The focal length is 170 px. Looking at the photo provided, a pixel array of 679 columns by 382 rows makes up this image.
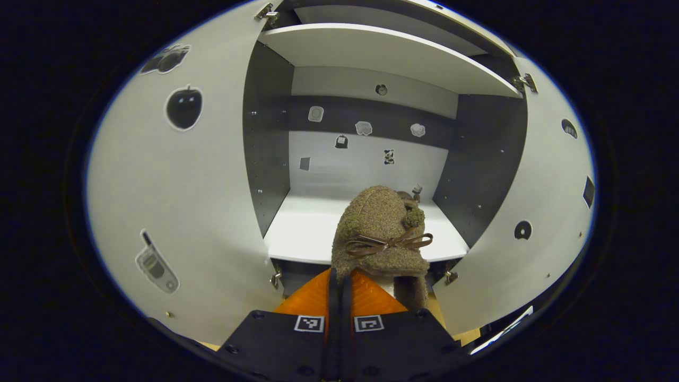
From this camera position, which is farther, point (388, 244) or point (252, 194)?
point (252, 194)

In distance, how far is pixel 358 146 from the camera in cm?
49.2

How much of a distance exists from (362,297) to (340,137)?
47.0cm

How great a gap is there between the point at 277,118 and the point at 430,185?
0.558m

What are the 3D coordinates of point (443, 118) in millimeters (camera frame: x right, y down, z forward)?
(339, -276, 426)

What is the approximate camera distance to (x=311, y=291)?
9.7 cm

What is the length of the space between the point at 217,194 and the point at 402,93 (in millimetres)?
527

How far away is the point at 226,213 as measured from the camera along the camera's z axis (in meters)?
0.192

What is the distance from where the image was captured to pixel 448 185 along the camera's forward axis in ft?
1.595

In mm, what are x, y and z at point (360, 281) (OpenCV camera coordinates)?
(16, 75, 110)

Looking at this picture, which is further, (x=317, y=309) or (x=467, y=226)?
(x=467, y=226)

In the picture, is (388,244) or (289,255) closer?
(388,244)

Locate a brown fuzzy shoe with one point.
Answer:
(383, 233)

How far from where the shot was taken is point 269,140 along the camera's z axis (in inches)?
13.25

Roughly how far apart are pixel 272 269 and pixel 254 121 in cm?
37.9

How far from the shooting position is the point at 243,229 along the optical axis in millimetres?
236

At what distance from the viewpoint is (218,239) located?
0.170m

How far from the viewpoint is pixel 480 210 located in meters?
0.339
